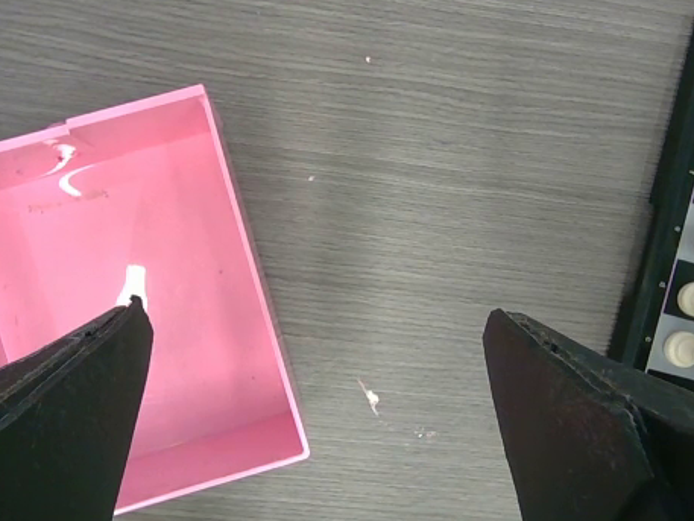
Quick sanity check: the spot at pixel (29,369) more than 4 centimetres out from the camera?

yes

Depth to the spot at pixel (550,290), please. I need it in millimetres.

341 millimetres

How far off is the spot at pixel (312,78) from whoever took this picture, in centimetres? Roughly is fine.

32 centimetres

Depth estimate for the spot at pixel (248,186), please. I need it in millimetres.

323 millimetres

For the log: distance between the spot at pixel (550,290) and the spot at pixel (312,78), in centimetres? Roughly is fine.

18 centimetres

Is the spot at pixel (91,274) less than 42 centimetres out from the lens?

yes

